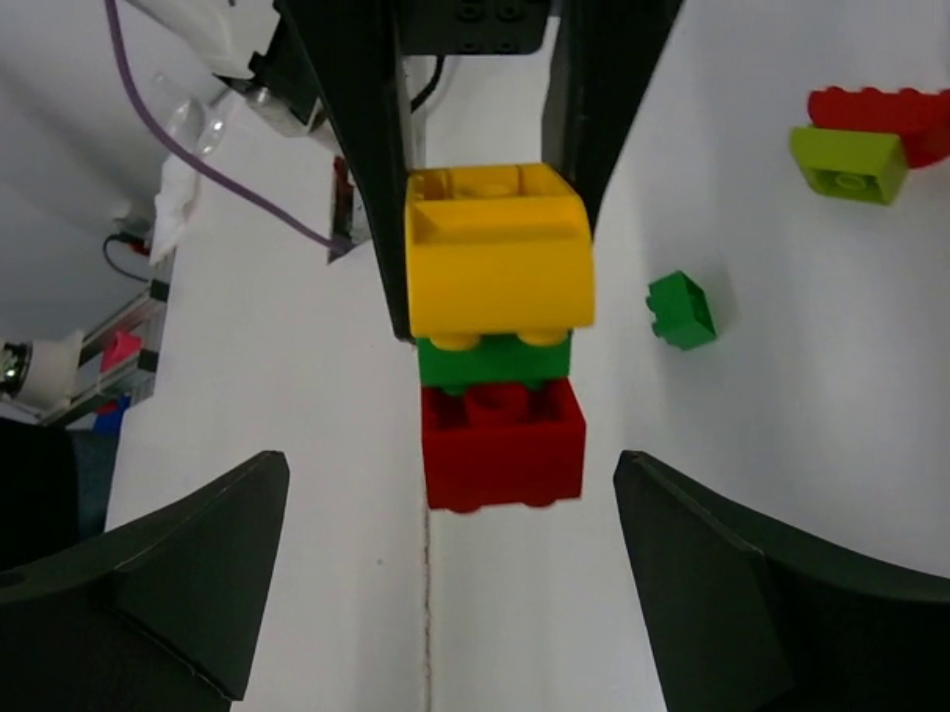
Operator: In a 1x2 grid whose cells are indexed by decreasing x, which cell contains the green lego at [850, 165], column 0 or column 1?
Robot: Column 0
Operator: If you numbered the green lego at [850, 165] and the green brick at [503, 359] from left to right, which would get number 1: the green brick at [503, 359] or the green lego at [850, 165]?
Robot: The green brick
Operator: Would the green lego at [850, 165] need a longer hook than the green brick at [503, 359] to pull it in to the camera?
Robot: Yes
